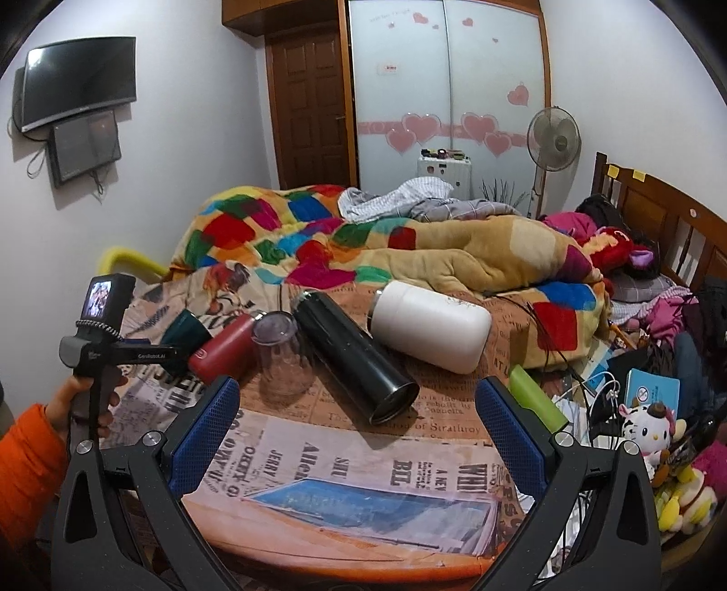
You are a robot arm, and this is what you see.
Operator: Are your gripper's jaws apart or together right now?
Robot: My gripper is open.
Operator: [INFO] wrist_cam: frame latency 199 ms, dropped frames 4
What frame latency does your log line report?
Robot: 199 ms
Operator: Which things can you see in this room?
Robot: bottles, cups, blanket, fan, soft toys, wall screen
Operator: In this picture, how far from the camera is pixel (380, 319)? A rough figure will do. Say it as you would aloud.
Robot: thirteen inches
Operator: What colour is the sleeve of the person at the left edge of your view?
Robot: orange
